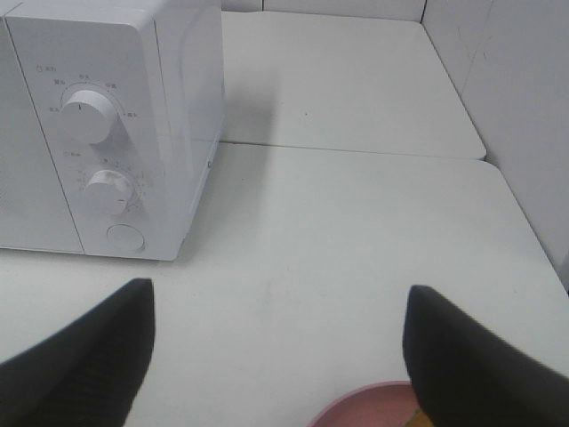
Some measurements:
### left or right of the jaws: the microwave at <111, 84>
Left, I think.

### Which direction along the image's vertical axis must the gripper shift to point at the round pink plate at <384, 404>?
The answer is down.

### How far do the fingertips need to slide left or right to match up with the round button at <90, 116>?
5.5 inches to the left to line up with the round button at <90, 116>.

